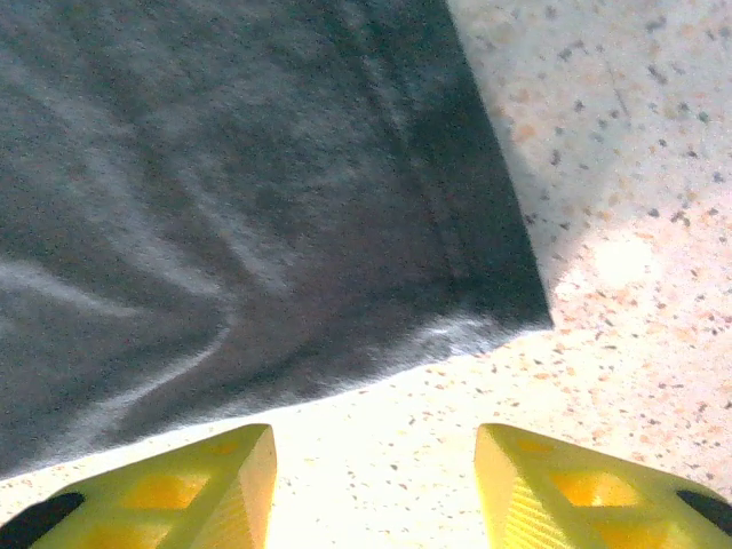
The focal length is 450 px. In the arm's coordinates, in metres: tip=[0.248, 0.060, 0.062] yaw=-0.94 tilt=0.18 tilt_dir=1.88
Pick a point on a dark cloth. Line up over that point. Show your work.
Dark cloth: pixel (260, 214)
Spot straight below the gripper: (401, 328)
Gap right in the image ~ -0.043 m
Gap up in the image ~ 0.034 m
Image right, in the arm's axes = (cos(yaw), sin(yaw)) = (cos(-0.94), sin(-0.94)) = (0.590, -0.808)
Image up, in the arm's axes = (-sin(yaw), cos(yaw)) = (0.808, 0.590)
Move = gap right * image right + gap up * image up = -0.043 * (0.590, -0.808) + 0.034 * (0.808, 0.590) = (0.002, 0.055) m
Target = tip + move = (0.248, 0.060) + (0.002, 0.055) = (0.250, 0.115) m
Length of the move = sqrt(0.002**2 + 0.055**2) = 0.055 m
Lined up already (within 0.02 m)? 0.055 >= 0.02, so no
